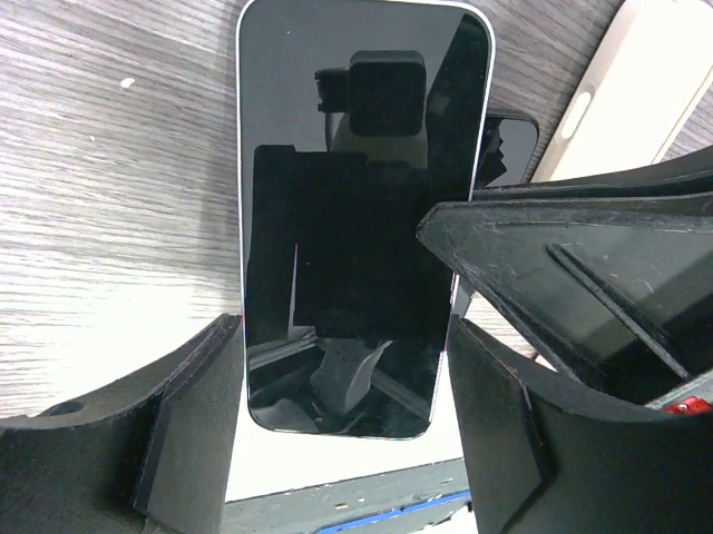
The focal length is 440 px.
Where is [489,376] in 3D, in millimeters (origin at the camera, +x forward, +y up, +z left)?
(97, -24, -29)

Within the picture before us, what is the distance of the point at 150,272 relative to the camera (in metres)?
0.153

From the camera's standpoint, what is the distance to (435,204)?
0.133m

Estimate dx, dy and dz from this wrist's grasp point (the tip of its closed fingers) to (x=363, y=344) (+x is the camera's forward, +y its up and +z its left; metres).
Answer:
(0.003, -0.008, -0.005)

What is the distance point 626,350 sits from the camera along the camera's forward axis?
126mm

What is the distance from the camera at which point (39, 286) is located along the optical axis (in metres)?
0.139

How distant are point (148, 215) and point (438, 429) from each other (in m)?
0.259

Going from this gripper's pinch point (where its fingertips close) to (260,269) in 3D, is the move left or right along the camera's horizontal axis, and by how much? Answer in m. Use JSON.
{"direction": "left", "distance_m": 0.028}

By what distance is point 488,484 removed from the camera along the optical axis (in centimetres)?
9.8

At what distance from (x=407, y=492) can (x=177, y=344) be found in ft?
0.879

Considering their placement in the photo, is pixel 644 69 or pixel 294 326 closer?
pixel 294 326

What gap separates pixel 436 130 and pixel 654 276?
0.071 metres

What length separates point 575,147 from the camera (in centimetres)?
20.0

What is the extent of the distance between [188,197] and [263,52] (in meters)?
0.053

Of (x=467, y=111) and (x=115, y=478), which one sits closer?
(x=115, y=478)

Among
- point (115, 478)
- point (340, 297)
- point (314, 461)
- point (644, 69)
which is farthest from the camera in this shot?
point (314, 461)

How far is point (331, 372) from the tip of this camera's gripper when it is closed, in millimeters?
21

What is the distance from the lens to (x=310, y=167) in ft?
0.425

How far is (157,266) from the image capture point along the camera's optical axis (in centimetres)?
15.3

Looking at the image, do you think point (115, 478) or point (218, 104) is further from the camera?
point (218, 104)

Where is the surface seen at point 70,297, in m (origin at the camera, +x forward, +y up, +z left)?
(0.146, -0.009, 0.096)

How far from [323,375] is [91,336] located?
0.279ft

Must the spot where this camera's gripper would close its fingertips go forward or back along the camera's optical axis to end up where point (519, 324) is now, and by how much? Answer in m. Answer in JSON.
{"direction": "back", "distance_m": 0.020}

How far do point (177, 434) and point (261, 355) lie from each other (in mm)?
73

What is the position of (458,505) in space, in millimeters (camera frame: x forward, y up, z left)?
(425, -232, -99)

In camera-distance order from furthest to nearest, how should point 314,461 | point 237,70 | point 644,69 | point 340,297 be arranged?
point 314,461
point 644,69
point 340,297
point 237,70

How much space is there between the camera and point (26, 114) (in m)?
0.113
